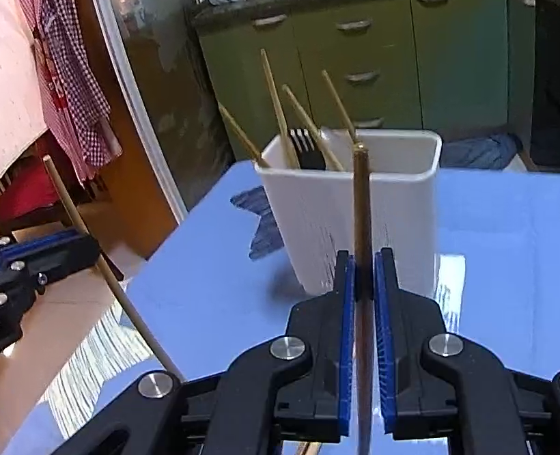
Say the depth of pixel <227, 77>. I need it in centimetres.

169.5 centimetres

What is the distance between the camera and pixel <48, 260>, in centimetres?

18.4 centimetres

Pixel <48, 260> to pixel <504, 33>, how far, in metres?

1.747 metres

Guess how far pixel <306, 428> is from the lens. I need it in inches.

2.7 inches

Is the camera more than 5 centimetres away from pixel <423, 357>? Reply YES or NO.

YES

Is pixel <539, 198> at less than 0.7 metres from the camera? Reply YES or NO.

YES

